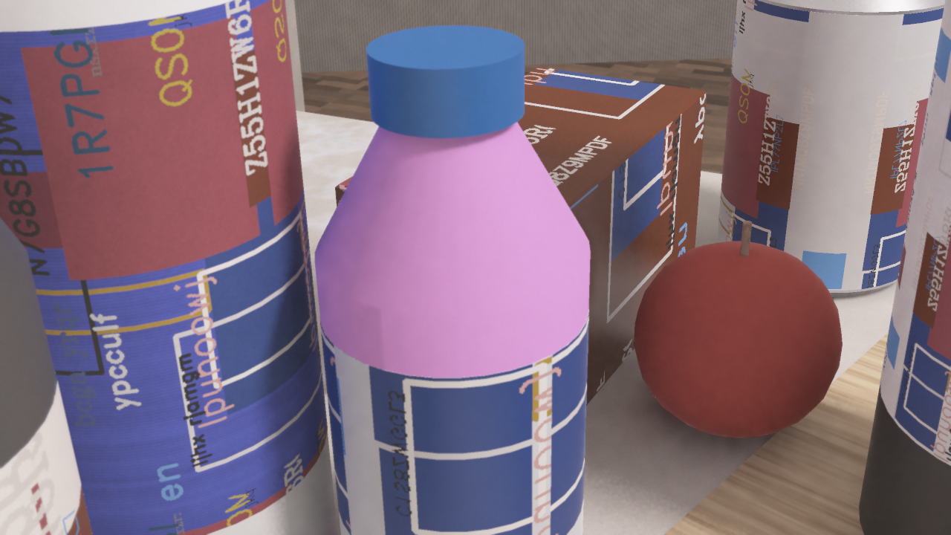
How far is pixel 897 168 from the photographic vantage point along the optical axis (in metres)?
0.381

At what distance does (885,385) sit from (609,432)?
0.290ft

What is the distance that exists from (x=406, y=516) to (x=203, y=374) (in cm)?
5.0

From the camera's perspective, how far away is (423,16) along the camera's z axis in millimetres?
3687

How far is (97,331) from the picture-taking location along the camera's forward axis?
0.209m

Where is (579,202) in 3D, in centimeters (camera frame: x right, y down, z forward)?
(2.9, -1.8, 30.5)

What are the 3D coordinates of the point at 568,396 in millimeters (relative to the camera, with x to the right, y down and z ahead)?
(19, 26, 226)

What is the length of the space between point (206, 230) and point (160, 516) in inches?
2.52

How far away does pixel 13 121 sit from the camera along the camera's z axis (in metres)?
0.190

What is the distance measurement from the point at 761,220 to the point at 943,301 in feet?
0.528

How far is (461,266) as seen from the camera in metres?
0.204

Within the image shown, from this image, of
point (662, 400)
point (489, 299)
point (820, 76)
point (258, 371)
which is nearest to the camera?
point (489, 299)

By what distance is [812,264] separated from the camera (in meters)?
0.397

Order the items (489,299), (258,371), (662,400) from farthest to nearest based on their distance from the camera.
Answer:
(662,400)
(258,371)
(489,299)

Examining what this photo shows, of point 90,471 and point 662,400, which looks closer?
point 90,471

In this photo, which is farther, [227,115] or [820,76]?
[820,76]

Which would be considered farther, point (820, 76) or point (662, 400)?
point (820, 76)

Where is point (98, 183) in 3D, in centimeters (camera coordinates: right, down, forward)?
(-6.7, -1.5, 19.6)

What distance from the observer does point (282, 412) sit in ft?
0.786

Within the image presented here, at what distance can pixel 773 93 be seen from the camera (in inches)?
14.95

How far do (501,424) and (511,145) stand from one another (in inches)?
2.14

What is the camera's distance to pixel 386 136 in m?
0.211

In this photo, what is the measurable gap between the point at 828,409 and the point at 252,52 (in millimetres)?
219
